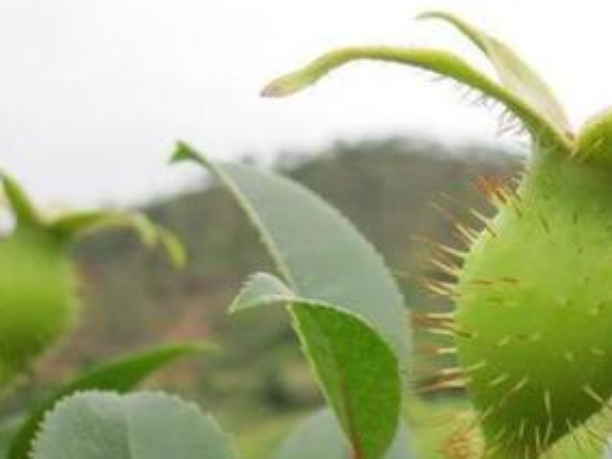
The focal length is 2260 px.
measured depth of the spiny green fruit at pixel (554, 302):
22.0 centimetres
